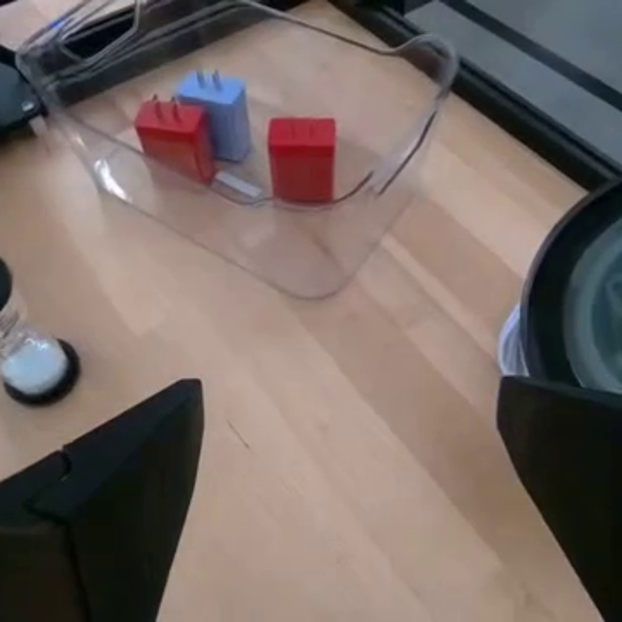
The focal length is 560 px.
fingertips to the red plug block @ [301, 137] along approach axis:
11.7 in.
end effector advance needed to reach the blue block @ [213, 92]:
13.3 in.
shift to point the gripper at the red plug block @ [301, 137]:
0.6 in left; 1.3 in up.
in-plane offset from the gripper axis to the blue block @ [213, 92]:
3.1 in left; 2.4 in up.
